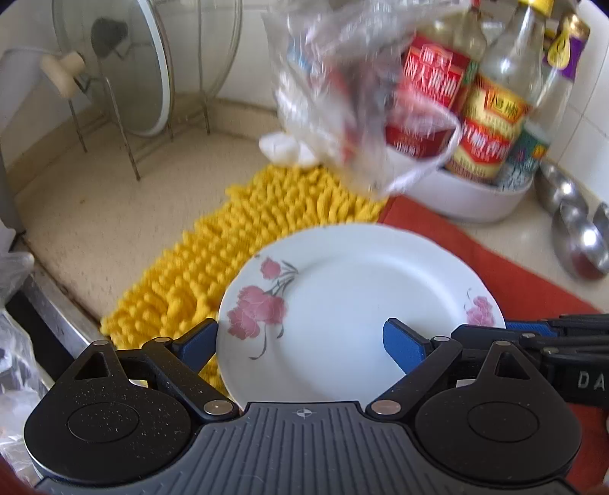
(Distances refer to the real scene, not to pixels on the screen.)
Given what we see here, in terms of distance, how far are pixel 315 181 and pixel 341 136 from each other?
0.08 metres

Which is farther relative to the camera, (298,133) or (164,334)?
(298,133)

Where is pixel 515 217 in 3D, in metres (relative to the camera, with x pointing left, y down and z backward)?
(-0.283, -0.054, -0.309)

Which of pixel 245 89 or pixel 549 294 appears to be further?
pixel 245 89

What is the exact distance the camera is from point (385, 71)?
0.17 metres

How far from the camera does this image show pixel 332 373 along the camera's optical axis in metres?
0.14

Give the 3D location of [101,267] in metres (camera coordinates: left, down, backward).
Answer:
(0.183, 0.009, -0.205)

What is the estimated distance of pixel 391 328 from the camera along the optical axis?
0.14m

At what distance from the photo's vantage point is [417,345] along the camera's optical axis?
0.11 m

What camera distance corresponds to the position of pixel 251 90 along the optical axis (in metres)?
0.30

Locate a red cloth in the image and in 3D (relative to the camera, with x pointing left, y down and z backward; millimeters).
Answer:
(495, 259), at (-196, 2, -250)

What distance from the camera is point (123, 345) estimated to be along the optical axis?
0.15 meters

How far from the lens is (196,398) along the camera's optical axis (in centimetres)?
6.3

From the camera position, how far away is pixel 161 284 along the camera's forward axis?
18.0cm

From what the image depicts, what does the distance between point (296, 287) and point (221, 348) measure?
0.06m

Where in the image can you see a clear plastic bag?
(343, 95)

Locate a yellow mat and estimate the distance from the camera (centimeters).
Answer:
(213,244), 20.5 centimeters

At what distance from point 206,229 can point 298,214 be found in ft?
0.25

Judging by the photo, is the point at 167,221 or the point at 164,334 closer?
the point at 164,334

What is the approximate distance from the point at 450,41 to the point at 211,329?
0.25 metres
